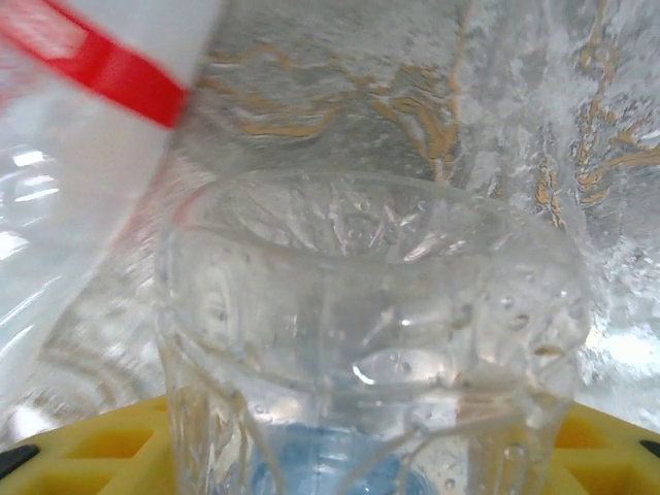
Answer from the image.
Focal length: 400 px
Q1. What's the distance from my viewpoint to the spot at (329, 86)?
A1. 12.5 cm

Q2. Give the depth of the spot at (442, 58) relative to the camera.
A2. 11.9 cm

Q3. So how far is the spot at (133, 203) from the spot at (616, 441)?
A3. 12.5 cm

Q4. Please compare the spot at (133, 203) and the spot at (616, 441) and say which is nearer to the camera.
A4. the spot at (616, 441)

